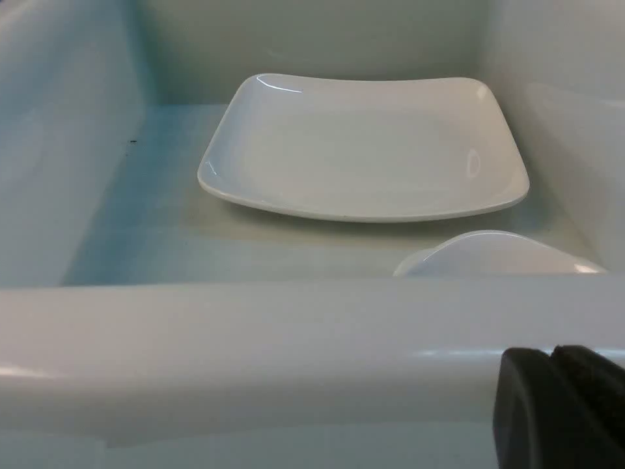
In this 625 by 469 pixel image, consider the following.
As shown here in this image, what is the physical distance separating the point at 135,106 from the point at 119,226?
16.0cm

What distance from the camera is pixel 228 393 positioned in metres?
0.123

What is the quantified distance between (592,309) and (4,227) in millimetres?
295

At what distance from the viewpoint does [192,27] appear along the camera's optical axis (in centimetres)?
54.7

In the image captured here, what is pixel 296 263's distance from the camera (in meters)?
0.384

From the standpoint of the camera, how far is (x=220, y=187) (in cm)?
42.3

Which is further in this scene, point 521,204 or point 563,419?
point 521,204

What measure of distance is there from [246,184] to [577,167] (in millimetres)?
234

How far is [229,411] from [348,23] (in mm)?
487

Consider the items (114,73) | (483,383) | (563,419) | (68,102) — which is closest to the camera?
(563,419)

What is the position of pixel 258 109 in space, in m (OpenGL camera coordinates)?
(-0.048, 0.111, -0.527)

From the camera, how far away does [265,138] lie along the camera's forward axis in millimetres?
489

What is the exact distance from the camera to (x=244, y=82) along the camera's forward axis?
21.60 inches

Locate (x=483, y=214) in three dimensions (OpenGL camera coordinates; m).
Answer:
(0.120, 0.014, -0.414)

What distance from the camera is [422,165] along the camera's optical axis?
1.474ft

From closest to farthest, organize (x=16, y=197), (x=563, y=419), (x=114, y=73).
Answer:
(x=563, y=419), (x=16, y=197), (x=114, y=73)

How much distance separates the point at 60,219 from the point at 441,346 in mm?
320

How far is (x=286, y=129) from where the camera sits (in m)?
0.501

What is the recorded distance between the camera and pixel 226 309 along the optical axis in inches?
5.27

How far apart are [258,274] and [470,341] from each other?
0.257m

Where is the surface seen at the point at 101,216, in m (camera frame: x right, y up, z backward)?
(-0.154, 0.013, -0.431)

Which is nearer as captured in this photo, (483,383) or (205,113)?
(483,383)

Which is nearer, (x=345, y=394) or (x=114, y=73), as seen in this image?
(x=345, y=394)
